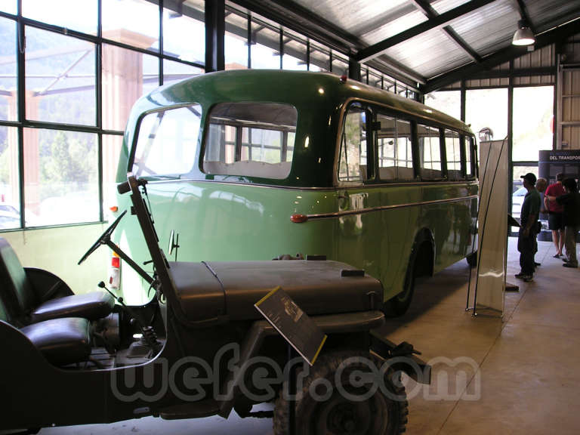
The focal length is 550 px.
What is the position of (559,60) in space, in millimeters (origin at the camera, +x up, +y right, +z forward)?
(4786, 8246, 16672)

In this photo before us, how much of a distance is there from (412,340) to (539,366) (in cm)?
124

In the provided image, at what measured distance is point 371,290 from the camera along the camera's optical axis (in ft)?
10.4

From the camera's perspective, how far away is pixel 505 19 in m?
14.9

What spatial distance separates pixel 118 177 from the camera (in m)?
5.87

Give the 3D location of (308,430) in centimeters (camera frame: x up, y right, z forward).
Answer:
(-112, 10, 286)

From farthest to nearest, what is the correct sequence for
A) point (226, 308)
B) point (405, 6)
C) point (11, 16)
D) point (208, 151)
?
point (405, 6), point (11, 16), point (208, 151), point (226, 308)

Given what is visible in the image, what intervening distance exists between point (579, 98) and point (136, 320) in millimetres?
16819

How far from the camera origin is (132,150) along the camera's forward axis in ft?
19.0

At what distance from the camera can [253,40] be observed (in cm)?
1077

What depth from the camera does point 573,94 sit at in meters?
16.6

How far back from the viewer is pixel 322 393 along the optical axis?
113 inches

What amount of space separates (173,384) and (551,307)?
5.94 meters

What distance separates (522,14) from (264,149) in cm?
1256

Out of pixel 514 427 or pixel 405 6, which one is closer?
pixel 514 427

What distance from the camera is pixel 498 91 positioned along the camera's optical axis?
701 inches

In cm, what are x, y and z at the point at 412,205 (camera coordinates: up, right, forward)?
(14, 139, 619)

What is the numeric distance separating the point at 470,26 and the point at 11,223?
40.9 ft

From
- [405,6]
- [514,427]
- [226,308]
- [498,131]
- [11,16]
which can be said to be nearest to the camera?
[226,308]

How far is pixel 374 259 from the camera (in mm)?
5305

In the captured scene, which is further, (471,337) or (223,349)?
(471,337)

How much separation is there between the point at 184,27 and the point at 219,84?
4907 mm

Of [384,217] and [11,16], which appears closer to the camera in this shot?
[384,217]
